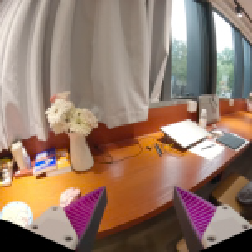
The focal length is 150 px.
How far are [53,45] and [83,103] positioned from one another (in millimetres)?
396

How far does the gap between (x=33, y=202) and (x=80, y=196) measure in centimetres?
23.2

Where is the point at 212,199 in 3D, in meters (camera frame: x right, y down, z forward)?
(0.591, 0.507, 0.770)

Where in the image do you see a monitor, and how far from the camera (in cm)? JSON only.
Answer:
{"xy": [209, 110], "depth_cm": 126.3}

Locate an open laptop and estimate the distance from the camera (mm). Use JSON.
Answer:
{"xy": [186, 133], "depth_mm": 960}

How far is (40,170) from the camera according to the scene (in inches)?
24.57

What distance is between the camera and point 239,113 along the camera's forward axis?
1.719m

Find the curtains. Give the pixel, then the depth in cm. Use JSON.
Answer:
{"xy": [68, 47], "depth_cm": 62.0}

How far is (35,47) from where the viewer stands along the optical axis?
1.647ft

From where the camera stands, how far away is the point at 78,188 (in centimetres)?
58.9

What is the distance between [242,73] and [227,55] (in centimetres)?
53.9

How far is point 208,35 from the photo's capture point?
1249 millimetres

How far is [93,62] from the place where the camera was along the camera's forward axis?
765mm

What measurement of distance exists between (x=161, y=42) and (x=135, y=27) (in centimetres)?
24.9

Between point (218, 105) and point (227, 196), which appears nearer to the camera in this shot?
point (227, 196)

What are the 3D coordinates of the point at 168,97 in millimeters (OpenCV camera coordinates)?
(335, -236, 1116)

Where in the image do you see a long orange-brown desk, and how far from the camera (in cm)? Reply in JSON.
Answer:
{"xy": [135, 171], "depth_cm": 69.6}

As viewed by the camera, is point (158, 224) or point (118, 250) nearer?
point (118, 250)

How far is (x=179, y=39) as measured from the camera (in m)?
1.174

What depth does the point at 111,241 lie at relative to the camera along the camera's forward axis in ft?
3.032
